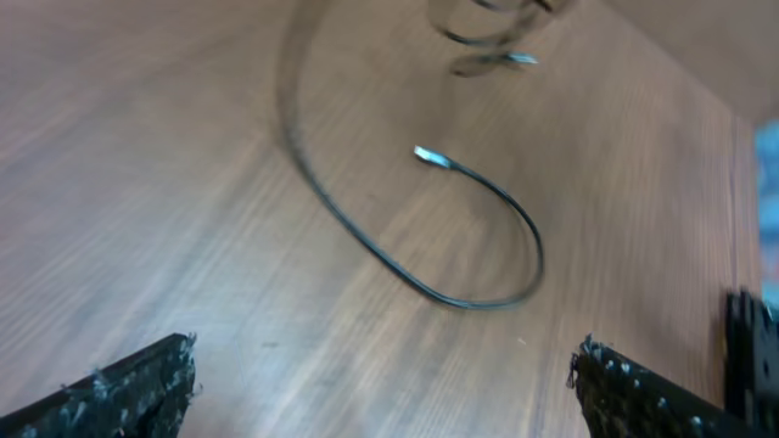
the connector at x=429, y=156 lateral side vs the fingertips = Right
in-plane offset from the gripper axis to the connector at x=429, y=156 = 35 mm right; 35 mm down
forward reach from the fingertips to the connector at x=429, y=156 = 281 mm
